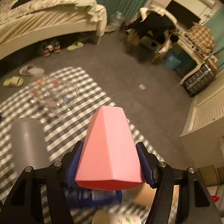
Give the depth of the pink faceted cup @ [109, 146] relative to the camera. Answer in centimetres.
Approximately 8.6 centimetres
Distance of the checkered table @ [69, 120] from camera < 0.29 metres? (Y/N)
Y
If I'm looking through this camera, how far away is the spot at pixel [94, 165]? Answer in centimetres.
Approximately 7.4 centimetres
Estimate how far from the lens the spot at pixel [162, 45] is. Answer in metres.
Approximately 1.195 metres
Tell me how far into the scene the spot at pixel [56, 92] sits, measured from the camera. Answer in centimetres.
Approximately 22.6 centimetres
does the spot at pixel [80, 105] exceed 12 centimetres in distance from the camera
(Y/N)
Y
